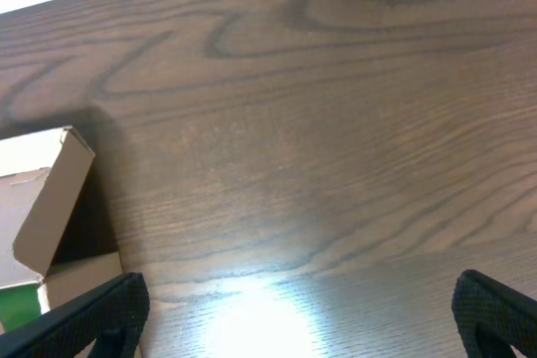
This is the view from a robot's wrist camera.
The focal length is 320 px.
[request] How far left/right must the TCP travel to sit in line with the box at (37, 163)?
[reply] 10.2 in left
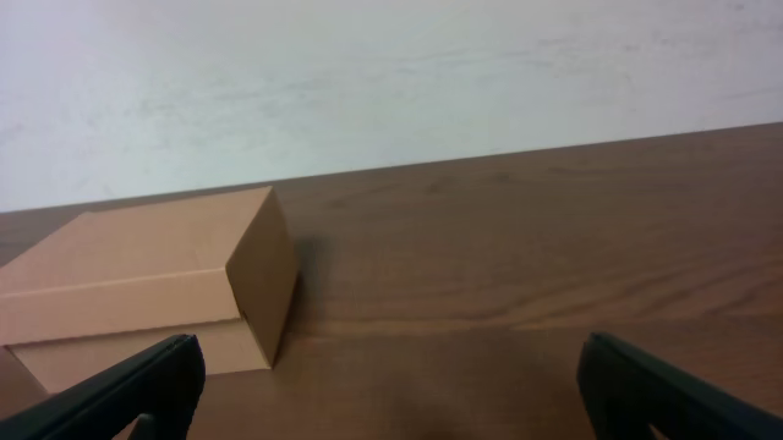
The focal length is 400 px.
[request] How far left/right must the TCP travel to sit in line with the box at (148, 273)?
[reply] 6.4 in left
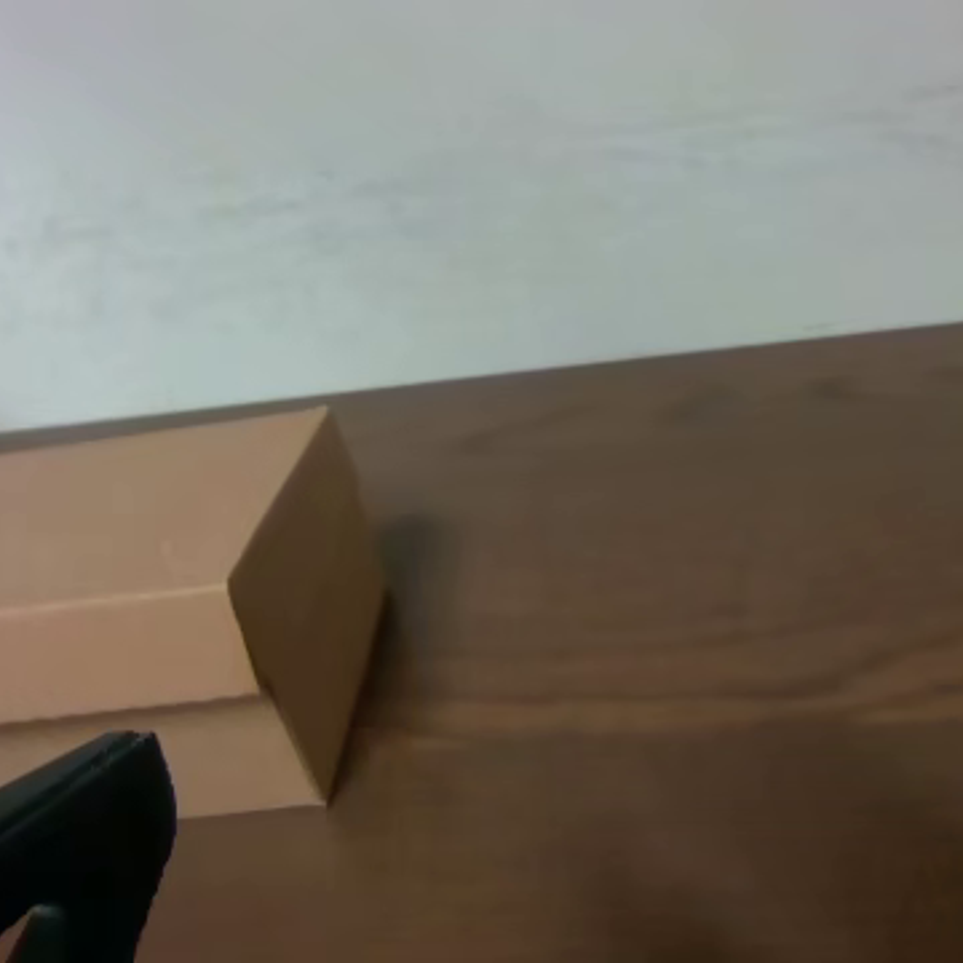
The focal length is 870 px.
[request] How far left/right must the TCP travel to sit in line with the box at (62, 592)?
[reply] 6.3 in left
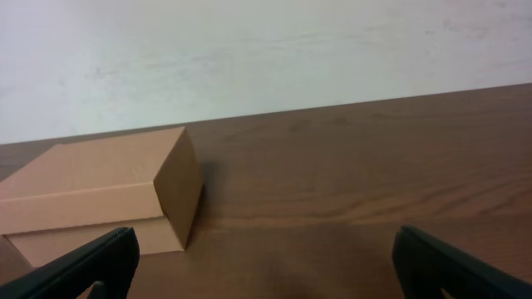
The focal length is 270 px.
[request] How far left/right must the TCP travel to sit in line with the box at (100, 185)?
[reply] 6.4 in left
